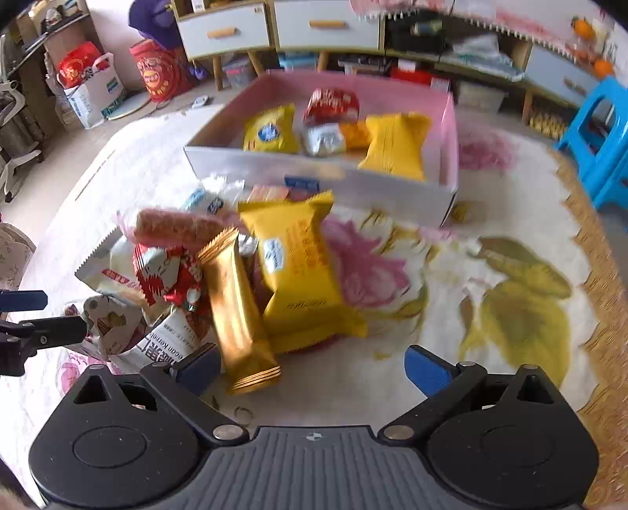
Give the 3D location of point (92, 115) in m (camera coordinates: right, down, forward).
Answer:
(-1.231, -0.893, 1.066)

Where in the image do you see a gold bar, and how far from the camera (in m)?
(235, 309), 0.169 m

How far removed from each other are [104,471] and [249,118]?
1.247 ft

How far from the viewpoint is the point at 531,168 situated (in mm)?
276

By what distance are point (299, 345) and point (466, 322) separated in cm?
12.3

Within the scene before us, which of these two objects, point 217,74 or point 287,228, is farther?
point 217,74

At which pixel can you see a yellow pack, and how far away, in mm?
(394, 147), 225 mm

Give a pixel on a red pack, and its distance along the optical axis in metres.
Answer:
(332, 105), 0.295 metres

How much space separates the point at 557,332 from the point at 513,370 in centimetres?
6.2

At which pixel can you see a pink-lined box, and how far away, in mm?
(322,179), 228 mm

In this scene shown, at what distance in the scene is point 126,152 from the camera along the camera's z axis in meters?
0.343

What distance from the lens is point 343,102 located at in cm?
29.7

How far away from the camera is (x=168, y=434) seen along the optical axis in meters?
0.050

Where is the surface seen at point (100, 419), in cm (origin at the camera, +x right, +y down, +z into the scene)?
(-5.1, 3.4, 4.9)

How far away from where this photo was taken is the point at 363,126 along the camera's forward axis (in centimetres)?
28.6

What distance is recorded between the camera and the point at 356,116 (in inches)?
12.02

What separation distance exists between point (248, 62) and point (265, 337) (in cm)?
120.9

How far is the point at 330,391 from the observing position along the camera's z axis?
177 millimetres

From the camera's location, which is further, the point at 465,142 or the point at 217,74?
the point at 217,74

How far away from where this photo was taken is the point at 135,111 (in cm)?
109.8

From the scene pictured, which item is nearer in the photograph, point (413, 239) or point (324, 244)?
point (324, 244)
